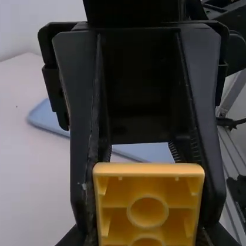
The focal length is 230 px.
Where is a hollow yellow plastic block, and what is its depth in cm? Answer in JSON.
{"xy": [147, 216], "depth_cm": 7.1}
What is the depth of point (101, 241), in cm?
7.1
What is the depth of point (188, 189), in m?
0.067
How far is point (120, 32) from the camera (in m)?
0.107
